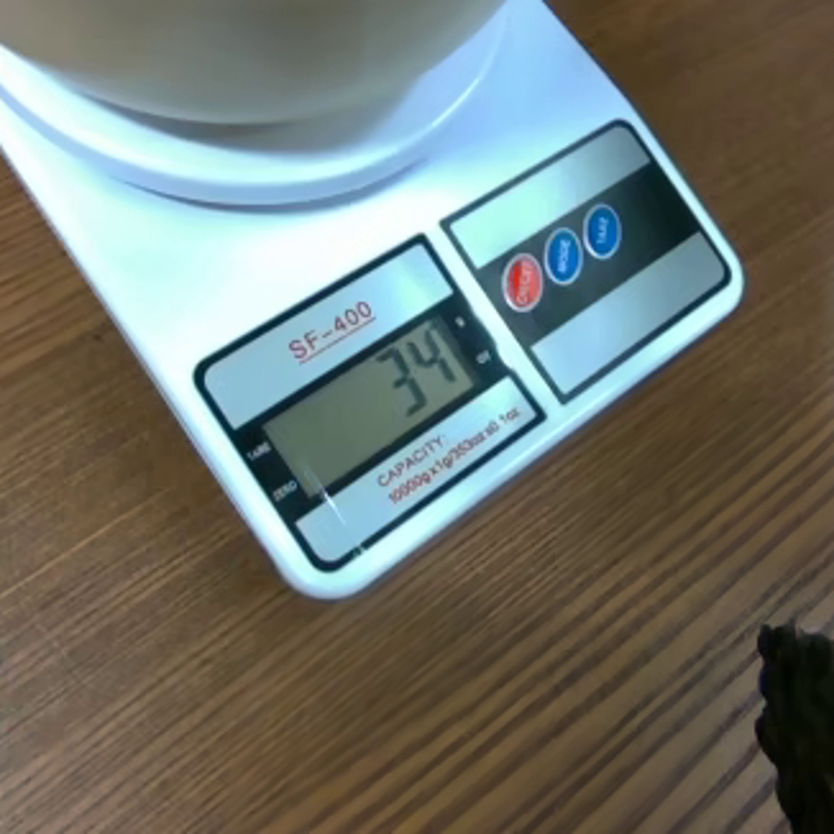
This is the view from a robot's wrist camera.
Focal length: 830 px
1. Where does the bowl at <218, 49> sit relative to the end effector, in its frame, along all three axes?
0.028 m to the left; 0.060 m up; 0.077 m forward
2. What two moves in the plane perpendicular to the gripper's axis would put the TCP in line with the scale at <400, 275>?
0.002 m to the right; 0.004 m up
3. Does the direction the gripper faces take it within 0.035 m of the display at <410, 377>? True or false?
True
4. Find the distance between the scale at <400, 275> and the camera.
Approx. 0.205 m
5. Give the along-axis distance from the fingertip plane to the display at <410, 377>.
Approx. 0.109 m
